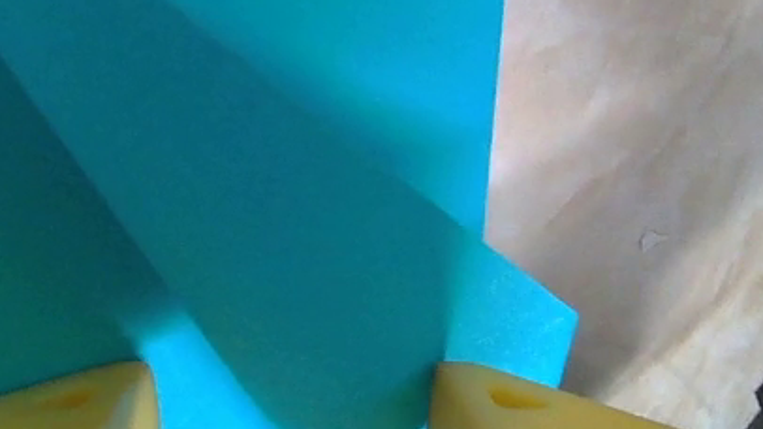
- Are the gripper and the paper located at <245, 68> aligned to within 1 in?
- No
